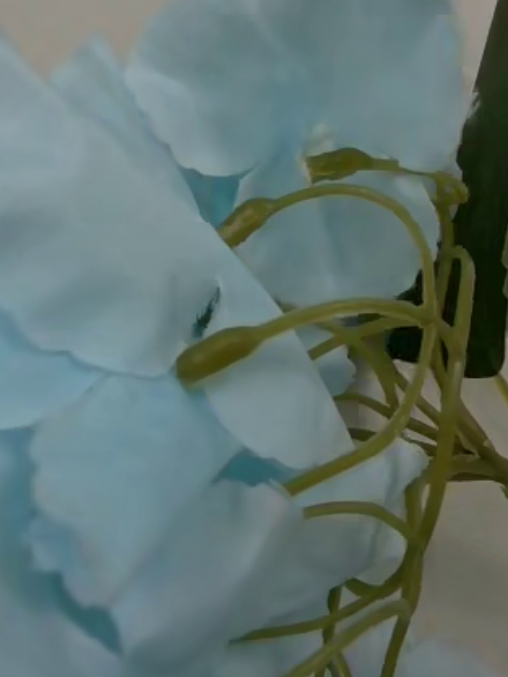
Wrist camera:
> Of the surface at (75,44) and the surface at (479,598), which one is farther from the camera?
The surface at (75,44)
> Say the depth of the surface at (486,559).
5.4 inches
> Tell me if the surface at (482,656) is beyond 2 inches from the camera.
Yes
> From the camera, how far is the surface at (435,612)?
5.2 inches
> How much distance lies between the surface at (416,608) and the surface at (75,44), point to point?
6.2 inches
